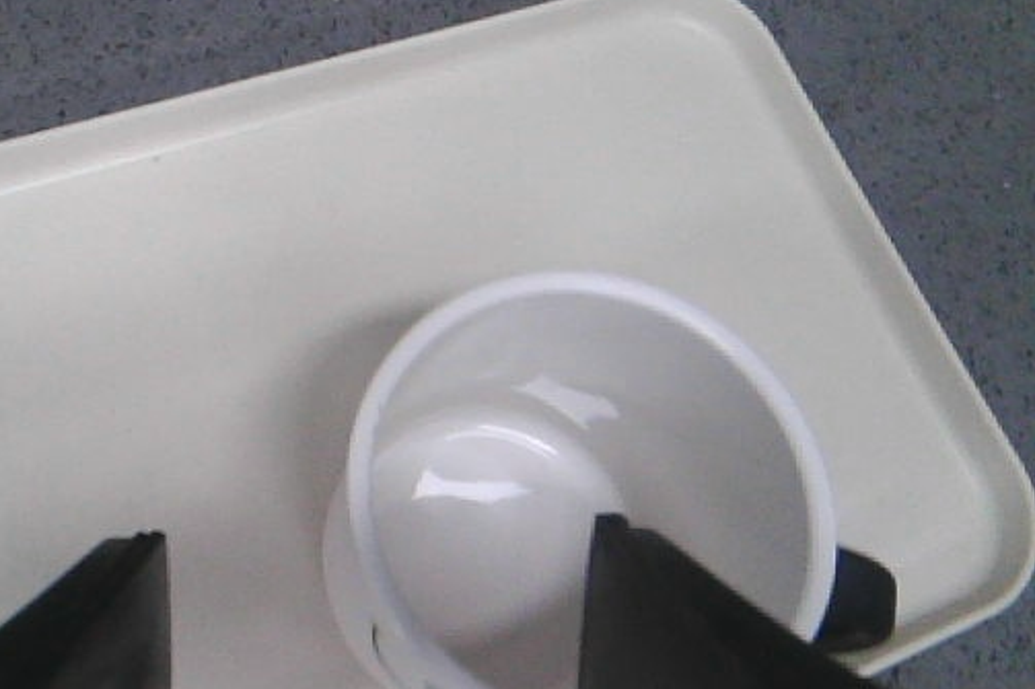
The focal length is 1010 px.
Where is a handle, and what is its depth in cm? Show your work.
Position in the image: (854, 599)
Edge pixels: (849, 651), (873, 559)
Span in pixels = sqrt((873 - 849)**2 + (651 - 559)**2) = 95 px
Actual span ~ 2.6 cm
Depth = focal length * actual span / span in pixels = 1010 * 2.6 / 95 = 27.6 cm
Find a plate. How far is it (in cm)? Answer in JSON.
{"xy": [89, 328], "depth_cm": 27.3}
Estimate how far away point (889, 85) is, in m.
0.346
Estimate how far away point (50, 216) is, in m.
0.280
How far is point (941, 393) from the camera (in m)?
0.304
